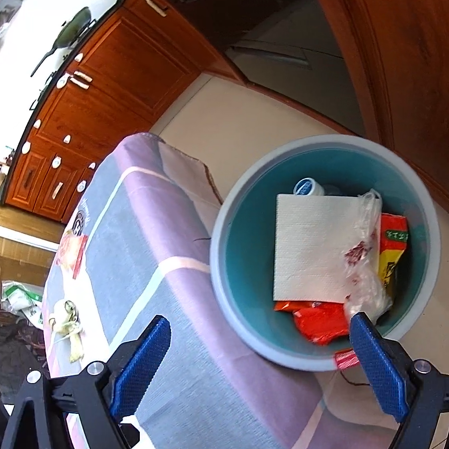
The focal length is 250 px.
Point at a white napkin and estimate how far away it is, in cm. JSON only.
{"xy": [315, 231], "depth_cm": 28.3}
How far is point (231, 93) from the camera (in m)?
1.010
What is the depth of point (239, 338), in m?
0.226
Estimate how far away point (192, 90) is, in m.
1.138
